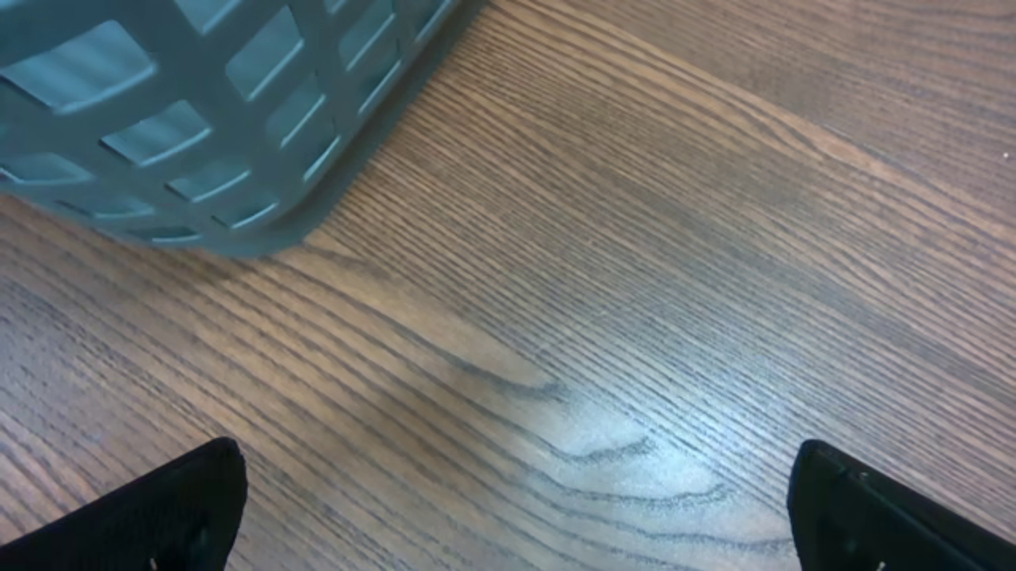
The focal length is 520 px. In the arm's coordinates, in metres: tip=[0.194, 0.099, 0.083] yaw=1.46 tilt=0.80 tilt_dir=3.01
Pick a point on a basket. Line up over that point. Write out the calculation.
Basket: at (308, 68)
Spot straight below the gripper: (502, 469)
Offset right in the picture ≈ -0.051 m
Offset up in the picture ≈ 0.097 m
Picture right, in the arm's axes = (cos(yaw), sin(yaw)) = (cos(1.46), sin(1.46)) = (0.111, 0.994)
Picture up, in the arm's axes = (-sin(yaw), cos(yaw)) = (-0.994, 0.111)
Move = offset right × picture right + offset up × picture up = -0.051 × (0.111, 0.994) + 0.097 × (-0.994, 0.111) = (-0.102, -0.040) m
New position = tip + move = (0.194, 0.099) + (-0.102, -0.040) = (0.092, 0.059) m
Length of the move = √((-0.102)² + (-0.040)²) = 0.110 m
Lined up already (within 0.02 m)? 0.110 ≥ 0.02, so no
